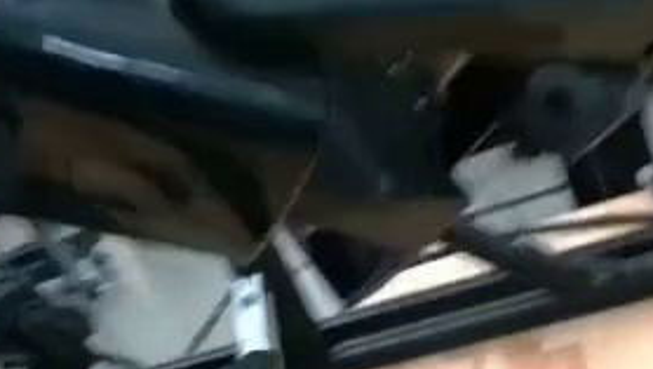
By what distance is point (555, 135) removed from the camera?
169 millimetres

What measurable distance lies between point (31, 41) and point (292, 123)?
0.100 feet

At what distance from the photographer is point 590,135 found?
0.164m

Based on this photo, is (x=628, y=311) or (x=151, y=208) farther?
(x=628, y=311)

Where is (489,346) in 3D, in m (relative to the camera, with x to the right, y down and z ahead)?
(0.122, 0.121, 0.555)

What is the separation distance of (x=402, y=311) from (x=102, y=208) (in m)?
0.533

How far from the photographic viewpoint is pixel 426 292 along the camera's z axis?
0.627 metres

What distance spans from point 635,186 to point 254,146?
2.298 feet

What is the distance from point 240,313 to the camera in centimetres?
57.8

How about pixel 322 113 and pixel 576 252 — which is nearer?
pixel 322 113

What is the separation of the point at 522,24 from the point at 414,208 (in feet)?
0.165

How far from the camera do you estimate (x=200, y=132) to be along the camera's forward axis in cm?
9.8

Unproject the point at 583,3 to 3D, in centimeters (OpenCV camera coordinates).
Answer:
(3.7, -2.6, 10.8)

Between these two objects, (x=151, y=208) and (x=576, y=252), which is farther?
(x=576, y=252)

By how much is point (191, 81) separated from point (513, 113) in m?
0.092

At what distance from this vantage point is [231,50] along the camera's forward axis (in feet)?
0.322

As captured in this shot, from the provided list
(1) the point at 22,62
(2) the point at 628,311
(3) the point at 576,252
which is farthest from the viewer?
(3) the point at 576,252

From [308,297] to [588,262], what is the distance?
22.0 centimetres

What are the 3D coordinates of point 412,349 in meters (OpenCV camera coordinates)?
(0.068, 0.128, 0.586)

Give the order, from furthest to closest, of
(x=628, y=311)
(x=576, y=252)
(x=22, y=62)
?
(x=576, y=252) > (x=628, y=311) > (x=22, y=62)

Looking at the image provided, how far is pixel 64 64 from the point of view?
0.093 meters

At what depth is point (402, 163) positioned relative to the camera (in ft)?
0.486

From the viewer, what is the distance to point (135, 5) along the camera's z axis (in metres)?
0.097
